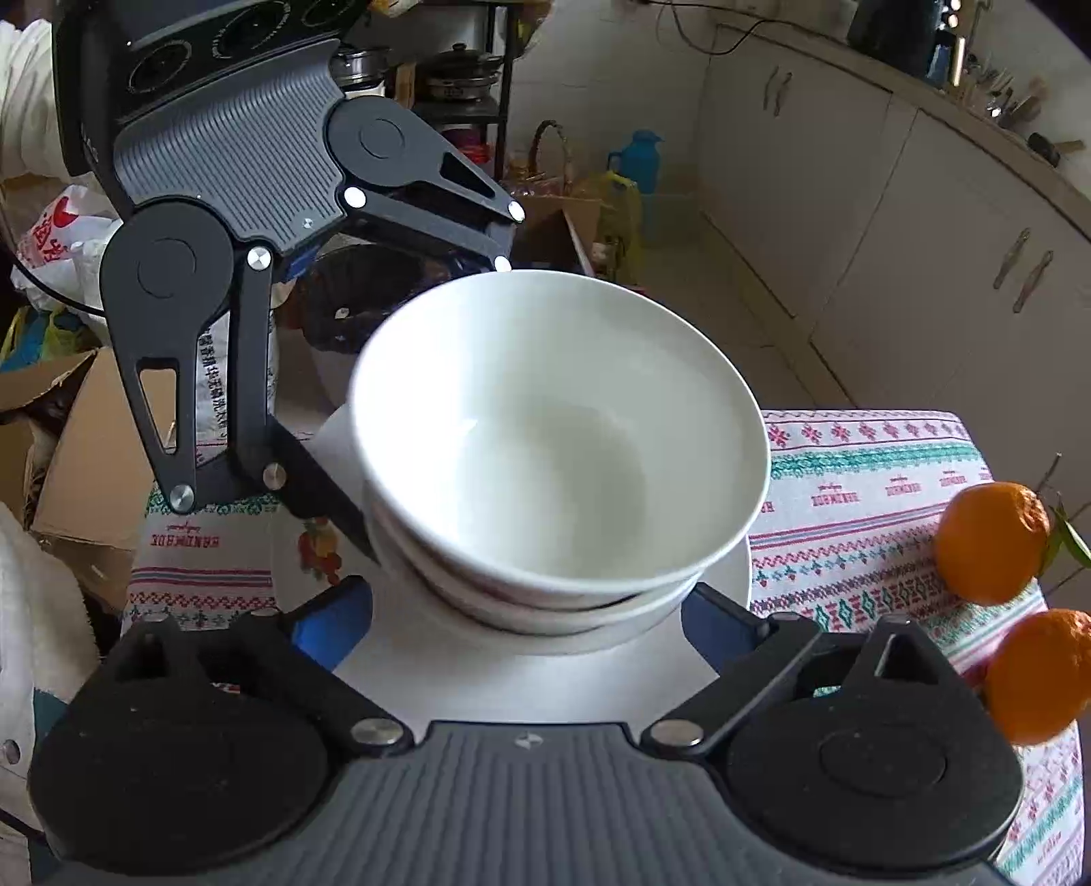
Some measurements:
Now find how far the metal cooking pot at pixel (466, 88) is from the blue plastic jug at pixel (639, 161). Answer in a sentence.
They're about 56.1 cm apart.
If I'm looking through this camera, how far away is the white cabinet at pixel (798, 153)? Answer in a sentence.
I'd say 99.0 cm.
